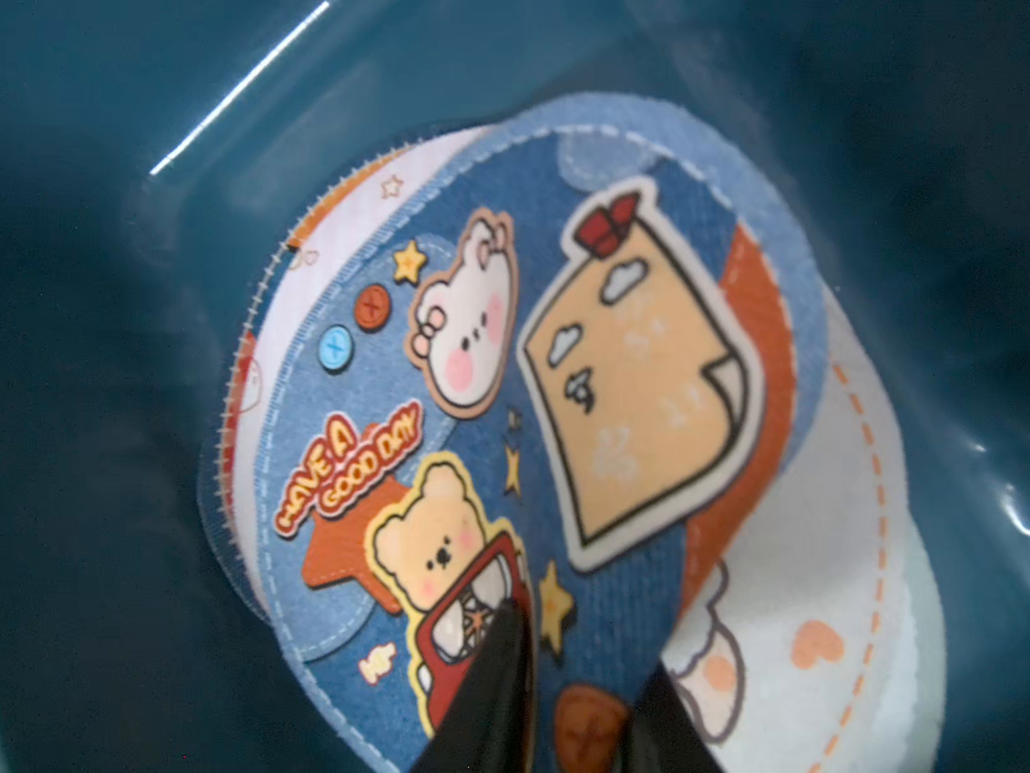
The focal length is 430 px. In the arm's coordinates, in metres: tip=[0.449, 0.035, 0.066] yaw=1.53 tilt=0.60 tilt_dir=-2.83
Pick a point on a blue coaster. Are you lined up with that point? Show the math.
Blue coaster: at (491, 414)
Going straight down, the gripper lands at: (568, 630)
Gap right in the image ~ -0.022 m
Gap up in the image ~ 0.044 m
Image right, in the arm's axes = (cos(yaw), sin(yaw)) = (cos(1.53), sin(1.53)) = (0.041, 0.999)
Image up, in the arm's axes = (-sin(yaw), cos(yaw)) = (-0.999, 0.041)
Move = gap right * image right + gap up * image up = -0.022 * (0.041, 0.999) + 0.044 * (-0.999, 0.041) = (-0.045, -0.020) m
New position = tip + move = (0.449, 0.035) + (-0.045, -0.020) = (0.404, 0.015) m
Distance to move = sqrt((-0.045)**2 + (-0.020)**2) = 0.049 m
Lined up (within 0.02 m)? 0.049 >= 0.02, so no
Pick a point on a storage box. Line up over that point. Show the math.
Storage box: at (90, 335)
Going straight down, the gripper lands at: (568, 630)
Gap right in the image ~ -0.168 m
Gap up in the image ~ 0.068 m
Image right, in the arm's axes = (cos(yaw), sin(yaw)) = (cos(1.53), sin(1.53)) = (0.041, 0.999)
Image up, in the arm's axes = (-sin(yaw), cos(yaw)) = (-0.999, 0.041)
Move = gap right * image right + gap up * image up = -0.168 * (0.041, 0.999) + 0.068 * (-0.999, 0.041) = (-0.075, -0.165) m
New position = tip + move = (0.449, 0.035) + (-0.075, -0.165) = (0.374, -0.130) m
Distance to move = sqrt((-0.075)**2 + (-0.165)**2) = 0.181 m
Lined up before moving (within 0.02 m)? 0.181 >= 0.02, so no
